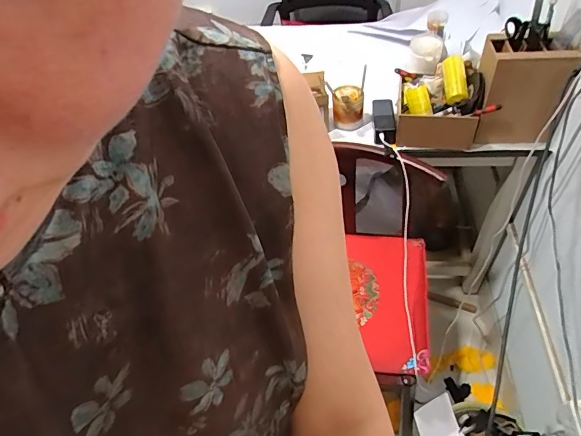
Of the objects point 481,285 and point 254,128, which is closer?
point 254,128

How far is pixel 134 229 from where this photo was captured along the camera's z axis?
7.83 inches

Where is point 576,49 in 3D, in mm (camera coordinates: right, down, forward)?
(622, -367, 897)

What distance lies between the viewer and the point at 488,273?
148.8cm

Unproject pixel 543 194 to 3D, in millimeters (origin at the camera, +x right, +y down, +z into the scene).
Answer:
(557, -52, 915)

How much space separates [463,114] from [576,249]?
0.40 meters

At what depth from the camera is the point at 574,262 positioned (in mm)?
935

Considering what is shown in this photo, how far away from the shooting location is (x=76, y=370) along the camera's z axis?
19.8 cm

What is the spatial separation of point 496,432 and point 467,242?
751 mm

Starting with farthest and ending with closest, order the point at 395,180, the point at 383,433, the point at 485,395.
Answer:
the point at 395,180 > the point at 485,395 > the point at 383,433

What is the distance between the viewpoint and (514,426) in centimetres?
102.1

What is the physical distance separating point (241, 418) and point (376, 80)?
1.08m

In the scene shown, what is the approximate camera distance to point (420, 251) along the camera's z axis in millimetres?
1203

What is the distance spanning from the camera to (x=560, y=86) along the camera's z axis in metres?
0.88

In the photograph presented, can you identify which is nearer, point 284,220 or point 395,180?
point 284,220

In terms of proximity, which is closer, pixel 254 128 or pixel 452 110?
pixel 254 128

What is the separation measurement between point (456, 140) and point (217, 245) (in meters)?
0.98

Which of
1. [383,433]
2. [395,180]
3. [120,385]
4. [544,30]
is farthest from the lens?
[395,180]

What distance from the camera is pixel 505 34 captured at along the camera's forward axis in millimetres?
979

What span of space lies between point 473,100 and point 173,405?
39.23 inches

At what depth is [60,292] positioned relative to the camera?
182 millimetres

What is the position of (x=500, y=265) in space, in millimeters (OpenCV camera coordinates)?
(676, 154, 1344)
